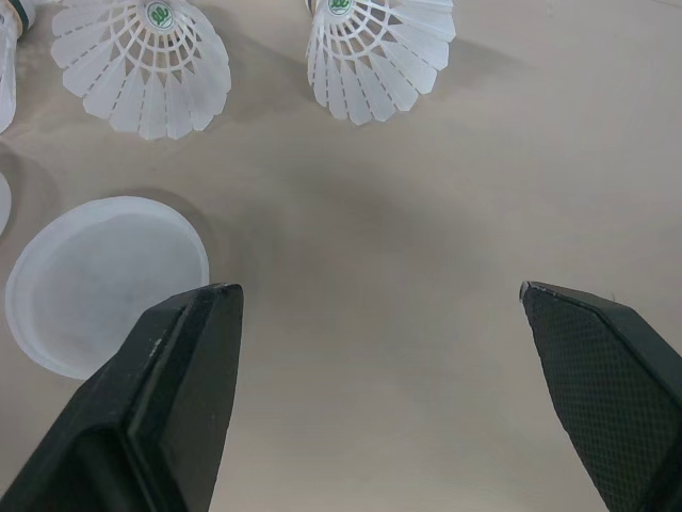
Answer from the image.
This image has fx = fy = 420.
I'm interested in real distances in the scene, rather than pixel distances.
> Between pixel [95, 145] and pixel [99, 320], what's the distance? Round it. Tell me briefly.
About 8 cm, straight-line.
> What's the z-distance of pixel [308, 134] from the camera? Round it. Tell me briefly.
Pixel [308, 134] sits about 18 cm away.
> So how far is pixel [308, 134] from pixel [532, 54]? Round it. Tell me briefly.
Best guess: 11 cm.
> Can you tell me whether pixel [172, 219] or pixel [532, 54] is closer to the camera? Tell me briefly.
Pixel [172, 219], by the look of it.
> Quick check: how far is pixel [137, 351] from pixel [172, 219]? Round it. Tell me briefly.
Just about 11 cm.
